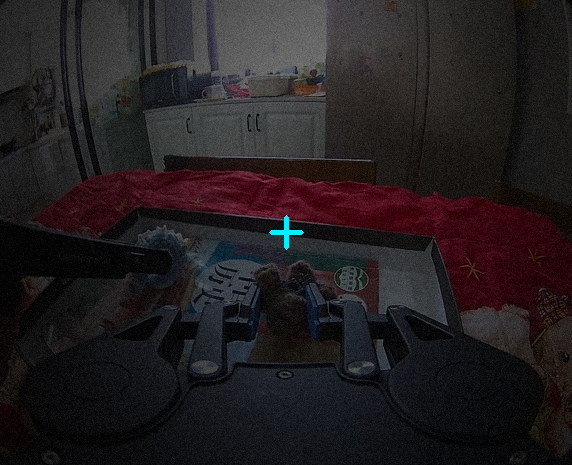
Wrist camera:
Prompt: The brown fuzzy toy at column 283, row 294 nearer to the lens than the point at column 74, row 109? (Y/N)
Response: Y.

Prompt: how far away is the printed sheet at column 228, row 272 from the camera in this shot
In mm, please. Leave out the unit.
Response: 231

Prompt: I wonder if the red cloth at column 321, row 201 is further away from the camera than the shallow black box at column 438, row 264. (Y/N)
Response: Y.

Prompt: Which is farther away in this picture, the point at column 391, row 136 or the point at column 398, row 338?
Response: point at column 391, row 136

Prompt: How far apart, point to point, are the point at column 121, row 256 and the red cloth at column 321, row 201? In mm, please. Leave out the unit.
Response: 266

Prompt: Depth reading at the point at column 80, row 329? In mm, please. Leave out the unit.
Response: 166

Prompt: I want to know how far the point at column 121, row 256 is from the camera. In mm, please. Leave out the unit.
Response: 112

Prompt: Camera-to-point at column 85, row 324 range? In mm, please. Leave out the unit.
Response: 172

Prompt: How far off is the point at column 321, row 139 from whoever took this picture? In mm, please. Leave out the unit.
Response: 1488

